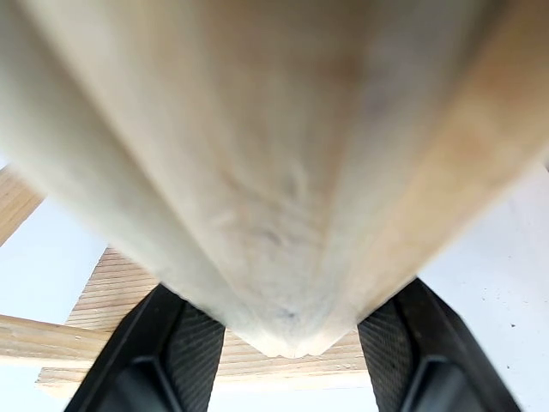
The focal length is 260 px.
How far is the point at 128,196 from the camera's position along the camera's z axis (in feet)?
0.161

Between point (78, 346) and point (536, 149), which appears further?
point (78, 346)

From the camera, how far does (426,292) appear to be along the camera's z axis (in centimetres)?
6.3

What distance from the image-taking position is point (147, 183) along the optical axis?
47 millimetres

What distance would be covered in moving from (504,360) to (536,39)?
0.205 meters

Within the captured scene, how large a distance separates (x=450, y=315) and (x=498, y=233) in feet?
0.728

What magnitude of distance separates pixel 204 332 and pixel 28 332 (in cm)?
10.7

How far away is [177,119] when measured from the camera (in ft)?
0.132

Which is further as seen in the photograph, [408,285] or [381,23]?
[408,285]

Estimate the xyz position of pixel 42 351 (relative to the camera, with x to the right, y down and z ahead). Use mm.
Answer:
(-112, 60, 120)

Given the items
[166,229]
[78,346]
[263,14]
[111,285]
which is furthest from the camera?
[111,285]

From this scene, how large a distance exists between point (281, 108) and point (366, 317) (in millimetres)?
60

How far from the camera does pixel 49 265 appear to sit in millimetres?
247

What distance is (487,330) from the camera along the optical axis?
0.178 metres

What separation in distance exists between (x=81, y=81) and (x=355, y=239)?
0.054 metres

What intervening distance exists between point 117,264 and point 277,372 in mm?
156

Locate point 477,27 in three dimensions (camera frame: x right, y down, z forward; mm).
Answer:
(24, -24, 32)

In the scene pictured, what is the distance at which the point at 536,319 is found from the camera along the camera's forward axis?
7.01 inches

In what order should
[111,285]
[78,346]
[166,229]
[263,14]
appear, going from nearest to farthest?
1. [263,14]
2. [166,229]
3. [78,346]
4. [111,285]

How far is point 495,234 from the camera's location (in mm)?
223

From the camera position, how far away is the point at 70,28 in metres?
0.039

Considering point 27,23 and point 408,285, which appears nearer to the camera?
point 27,23

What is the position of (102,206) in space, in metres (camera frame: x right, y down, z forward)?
(-0.035, -0.003, 0.051)
